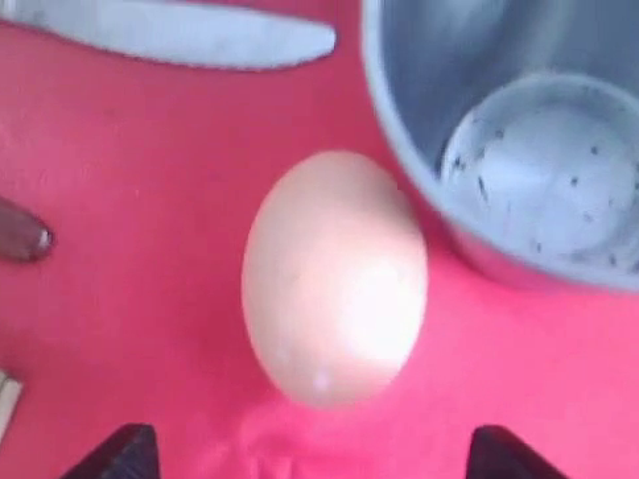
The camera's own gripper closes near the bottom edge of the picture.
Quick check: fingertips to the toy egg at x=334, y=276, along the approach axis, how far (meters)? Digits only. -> 0.024
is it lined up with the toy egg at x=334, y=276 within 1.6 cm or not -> No.
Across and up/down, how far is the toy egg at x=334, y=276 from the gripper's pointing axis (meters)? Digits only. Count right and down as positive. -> [0.006, -0.028]
